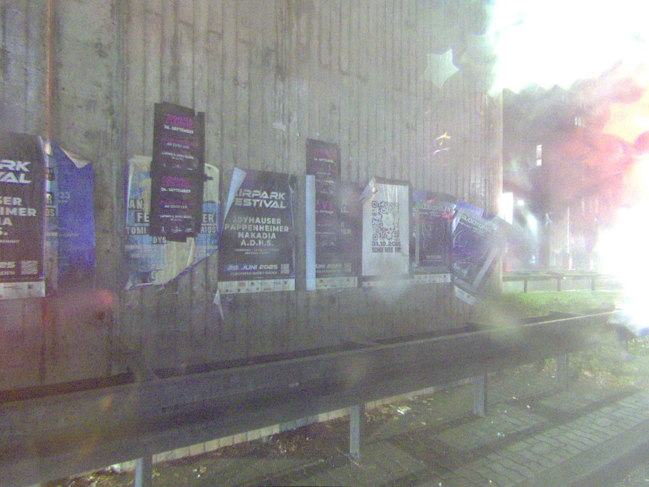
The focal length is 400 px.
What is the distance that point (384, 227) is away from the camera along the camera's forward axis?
11.5ft

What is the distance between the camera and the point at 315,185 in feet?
10.1

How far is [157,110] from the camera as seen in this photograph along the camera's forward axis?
7.84ft

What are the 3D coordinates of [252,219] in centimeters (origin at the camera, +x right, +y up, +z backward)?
(-51, 16, -281)

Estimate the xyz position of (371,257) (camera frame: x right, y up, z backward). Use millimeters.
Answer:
(396, -116, -3433)

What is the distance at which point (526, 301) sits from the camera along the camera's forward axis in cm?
976

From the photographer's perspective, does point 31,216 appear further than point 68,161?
No

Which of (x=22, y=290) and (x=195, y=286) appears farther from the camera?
(x=195, y=286)

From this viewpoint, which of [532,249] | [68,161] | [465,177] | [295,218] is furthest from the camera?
[532,249]

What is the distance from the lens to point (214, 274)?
263 centimetres

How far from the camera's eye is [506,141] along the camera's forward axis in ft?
13.9

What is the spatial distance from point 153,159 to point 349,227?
158 cm

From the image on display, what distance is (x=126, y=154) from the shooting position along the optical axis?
234cm

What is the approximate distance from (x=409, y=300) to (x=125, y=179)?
2544mm

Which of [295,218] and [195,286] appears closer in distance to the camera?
[195,286]

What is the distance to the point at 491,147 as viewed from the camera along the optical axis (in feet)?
14.5

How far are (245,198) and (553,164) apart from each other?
164ft

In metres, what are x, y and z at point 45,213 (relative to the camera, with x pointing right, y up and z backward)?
(-1.55, 0.16, -2.15)

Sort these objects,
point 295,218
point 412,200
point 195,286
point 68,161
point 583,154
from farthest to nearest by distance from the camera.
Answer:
1. point 583,154
2. point 412,200
3. point 295,218
4. point 195,286
5. point 68,161

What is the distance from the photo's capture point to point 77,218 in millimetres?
2235

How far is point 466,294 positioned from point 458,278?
0.54 feet

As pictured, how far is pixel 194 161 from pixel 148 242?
58 cm

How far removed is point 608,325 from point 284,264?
130 inches
